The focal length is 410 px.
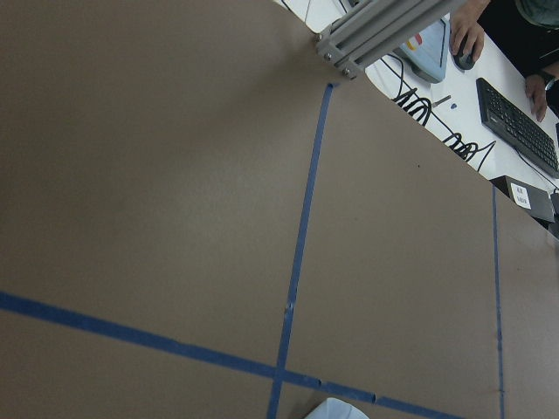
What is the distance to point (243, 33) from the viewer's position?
433 millimetres

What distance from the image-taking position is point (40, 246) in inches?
10.48

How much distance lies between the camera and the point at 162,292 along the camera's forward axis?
1.010 ft

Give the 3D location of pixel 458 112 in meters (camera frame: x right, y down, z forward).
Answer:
(0.423, -0.236, 0.959)

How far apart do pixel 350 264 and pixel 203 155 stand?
0.652 feet

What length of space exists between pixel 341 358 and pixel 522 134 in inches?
41.16

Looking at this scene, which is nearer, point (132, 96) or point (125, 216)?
point (125, 216)

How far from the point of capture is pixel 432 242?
557 millimetres

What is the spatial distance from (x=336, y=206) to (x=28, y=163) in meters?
0.30

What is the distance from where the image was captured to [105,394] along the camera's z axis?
0.27 m

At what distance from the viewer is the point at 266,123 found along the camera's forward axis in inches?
16.52

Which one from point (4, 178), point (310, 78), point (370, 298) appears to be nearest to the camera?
point (4, 178)

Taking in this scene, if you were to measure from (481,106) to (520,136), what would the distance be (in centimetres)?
18.9

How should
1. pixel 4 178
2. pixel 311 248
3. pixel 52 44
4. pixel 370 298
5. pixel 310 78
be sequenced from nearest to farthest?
pixel 4 178, pixel 52 44, pixel 311 248, pixel 370 298, pixel 310 78

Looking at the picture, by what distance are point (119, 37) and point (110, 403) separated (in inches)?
11.20

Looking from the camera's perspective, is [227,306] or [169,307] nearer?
[169,307]

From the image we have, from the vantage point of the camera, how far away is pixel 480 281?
0.61 m

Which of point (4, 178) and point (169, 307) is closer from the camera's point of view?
point (4, 178)

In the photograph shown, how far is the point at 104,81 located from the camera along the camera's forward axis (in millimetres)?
322

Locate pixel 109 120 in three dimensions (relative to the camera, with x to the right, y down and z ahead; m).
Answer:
(-0.133, -0.071, 0.317)

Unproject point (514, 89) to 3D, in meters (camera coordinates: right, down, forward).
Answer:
(0.732, -0.383, 1.266)

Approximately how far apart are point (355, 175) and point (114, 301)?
30.7 cm

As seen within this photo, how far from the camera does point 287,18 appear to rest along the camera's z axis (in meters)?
0.48
